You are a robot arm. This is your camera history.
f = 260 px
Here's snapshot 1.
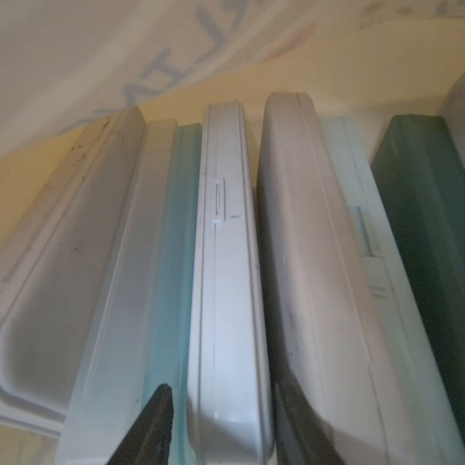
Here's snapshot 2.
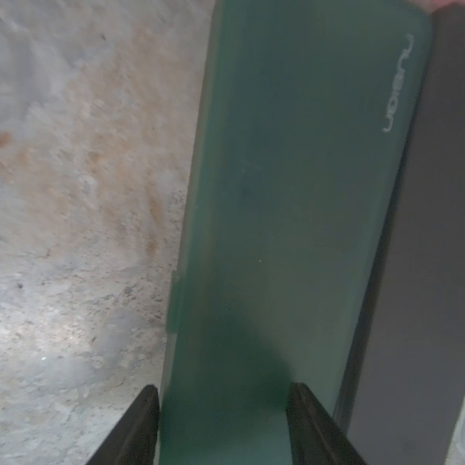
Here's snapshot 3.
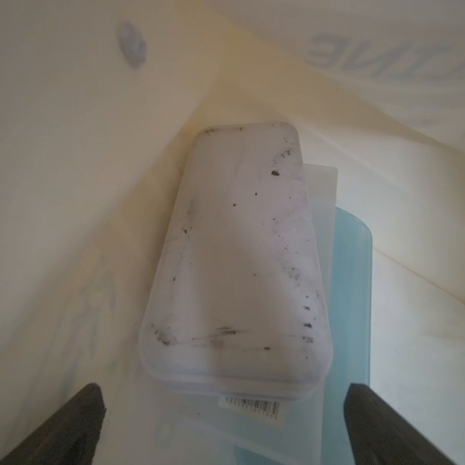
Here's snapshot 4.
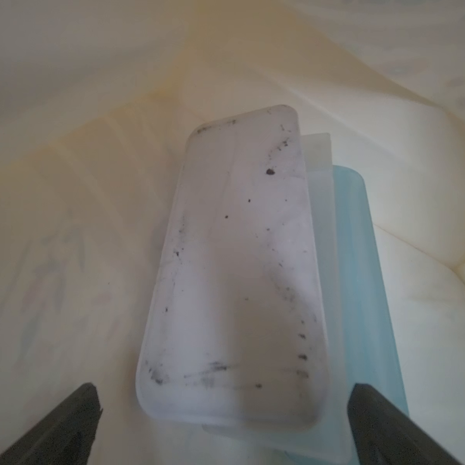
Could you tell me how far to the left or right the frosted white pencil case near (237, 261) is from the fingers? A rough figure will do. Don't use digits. Right: five millimetres
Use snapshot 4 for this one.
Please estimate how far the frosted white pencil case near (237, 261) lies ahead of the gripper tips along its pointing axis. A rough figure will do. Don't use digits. Forty-six millimetres
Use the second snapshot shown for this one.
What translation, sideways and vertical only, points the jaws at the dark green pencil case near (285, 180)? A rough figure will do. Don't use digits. Right: twenty-two millimetres; up: sixty-four millimetres
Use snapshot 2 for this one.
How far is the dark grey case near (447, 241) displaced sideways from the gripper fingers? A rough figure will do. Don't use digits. Right: one hundred millimetres
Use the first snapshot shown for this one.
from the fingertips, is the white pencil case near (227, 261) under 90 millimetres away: Yes
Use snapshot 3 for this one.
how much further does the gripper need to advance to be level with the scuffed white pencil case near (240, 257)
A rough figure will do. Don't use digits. Forty-two millimetres
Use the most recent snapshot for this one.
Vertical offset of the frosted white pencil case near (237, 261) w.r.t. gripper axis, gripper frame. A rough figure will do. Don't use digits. Up: twenty-five millimetres
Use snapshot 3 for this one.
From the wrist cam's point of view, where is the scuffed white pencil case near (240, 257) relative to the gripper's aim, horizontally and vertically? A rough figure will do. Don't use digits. Right: six millimetres; up: twenty-nine millimetres
